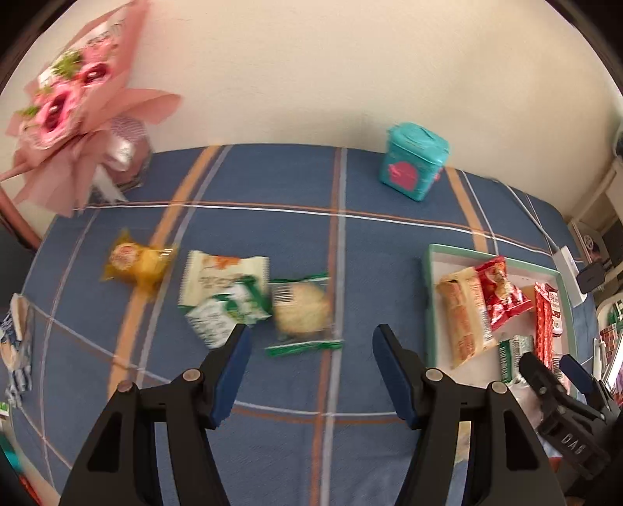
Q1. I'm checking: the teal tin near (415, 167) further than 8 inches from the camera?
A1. yes

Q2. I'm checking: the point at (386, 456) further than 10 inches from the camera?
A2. no

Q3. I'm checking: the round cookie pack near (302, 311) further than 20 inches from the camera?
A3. no

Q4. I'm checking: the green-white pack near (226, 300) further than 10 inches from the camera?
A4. no

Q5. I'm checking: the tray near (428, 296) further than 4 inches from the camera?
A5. yes

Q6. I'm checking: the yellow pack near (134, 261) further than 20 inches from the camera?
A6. no

